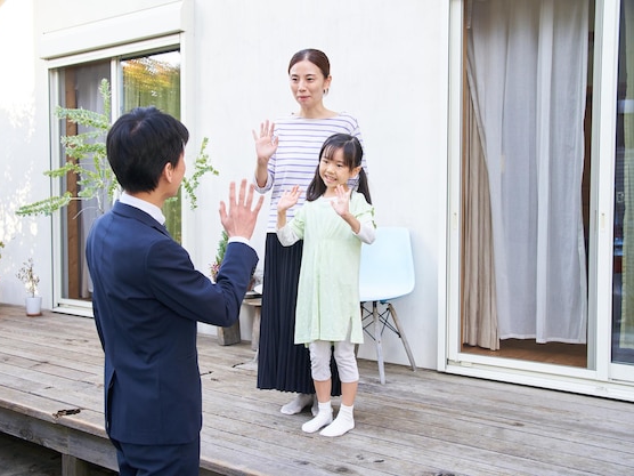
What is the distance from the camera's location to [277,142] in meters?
2.66

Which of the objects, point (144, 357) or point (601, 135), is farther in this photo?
point (601, 135)

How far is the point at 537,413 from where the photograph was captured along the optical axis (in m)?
2.87

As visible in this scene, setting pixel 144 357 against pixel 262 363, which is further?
pixel 262 363

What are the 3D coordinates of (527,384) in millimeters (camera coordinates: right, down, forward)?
(1044, 724, 3315)

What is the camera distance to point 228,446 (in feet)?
8.19

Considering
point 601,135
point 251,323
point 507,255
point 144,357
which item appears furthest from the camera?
point 251,323

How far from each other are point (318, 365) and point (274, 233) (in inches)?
22.6

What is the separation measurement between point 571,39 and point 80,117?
108 inches

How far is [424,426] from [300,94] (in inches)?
56.3

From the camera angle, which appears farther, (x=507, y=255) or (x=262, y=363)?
(x=507, y=255)

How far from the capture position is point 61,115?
4.10 m

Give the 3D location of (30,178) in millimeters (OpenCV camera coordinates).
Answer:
(-2480, -513, 5708)

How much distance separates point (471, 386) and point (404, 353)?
52cm

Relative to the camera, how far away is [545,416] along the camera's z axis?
112 inches

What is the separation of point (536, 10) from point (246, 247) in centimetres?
265

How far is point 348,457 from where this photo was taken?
93.4 inches

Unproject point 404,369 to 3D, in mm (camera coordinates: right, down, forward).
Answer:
(480, 722, 3670)

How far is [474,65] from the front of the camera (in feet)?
12.0

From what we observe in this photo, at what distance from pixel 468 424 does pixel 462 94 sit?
172 cm

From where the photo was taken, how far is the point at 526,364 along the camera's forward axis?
11.1ft

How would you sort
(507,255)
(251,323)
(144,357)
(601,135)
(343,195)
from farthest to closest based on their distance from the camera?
(251,323) > (507,255) > (601,135) > (343,195) > (144,357)

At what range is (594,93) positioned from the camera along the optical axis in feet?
10.4
